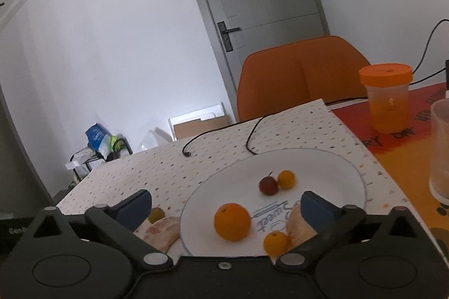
is the white plate at <323, 173> down or up from the tiny orange fruit at <232, 219> in the photo? pick one
A: up
B: down
A
in this photo, which way does the tiny orange fruit at <232, 219> have to slide to end up at the white plate at <323, 173>: right or left?
A: left
B: right
B
Is the tiny orange fruit at <232, 219> under 2.2 centimeters across?
A: No
B: Yes
A
